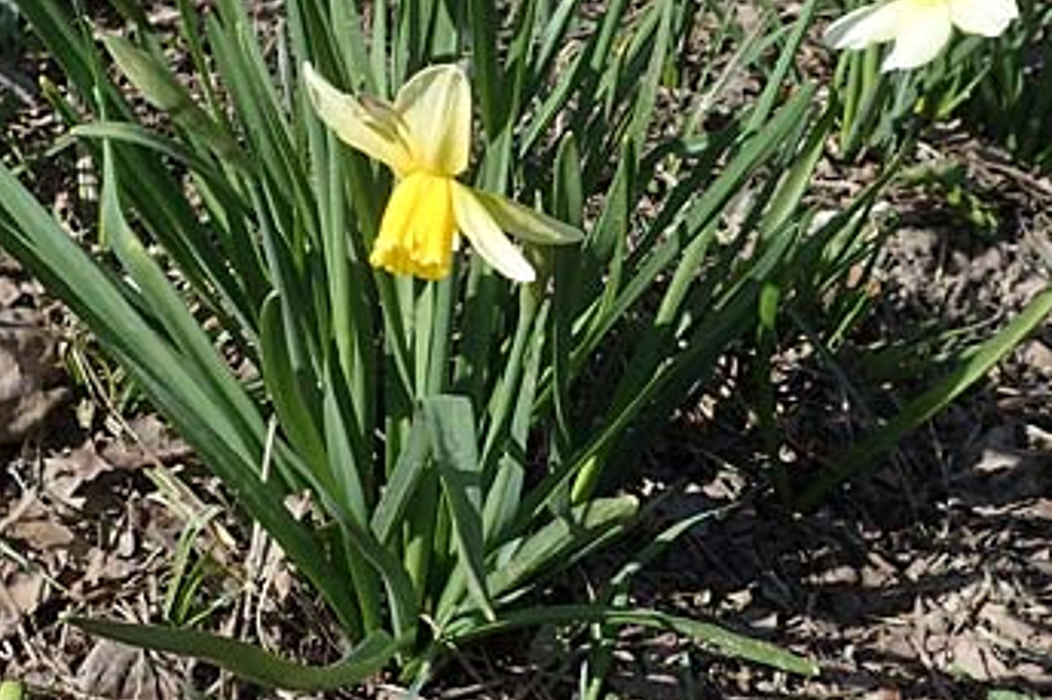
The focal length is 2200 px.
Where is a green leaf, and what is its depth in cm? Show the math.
Position in the image: (249, 655)
Edge pixels: (74, 625), (377, 674)
Span in pixels = √((377 − 74)² + (674 − 625)²) = 307 px
True span ≈ 9.1 cm
Depth = focal length × true span ÷ span in pixels = 2200 × 9.1 ÷ 307 = 65.2 cm
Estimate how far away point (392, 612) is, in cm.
70.5
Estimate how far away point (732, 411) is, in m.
0.84
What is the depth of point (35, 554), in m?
0.77
